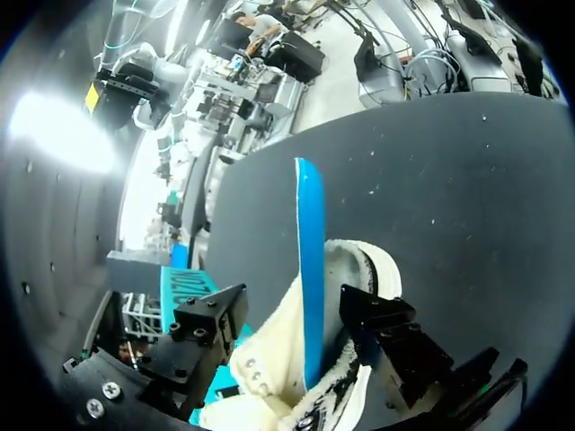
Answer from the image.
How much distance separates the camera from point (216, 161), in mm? 1124 millimeters
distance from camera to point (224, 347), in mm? 67 millimeters
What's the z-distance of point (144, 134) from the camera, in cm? 338.8 centimeters
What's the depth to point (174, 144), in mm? 1130 millimeters
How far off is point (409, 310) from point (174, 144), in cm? 154.9 centimeters
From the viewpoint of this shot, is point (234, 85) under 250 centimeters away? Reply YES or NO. YES
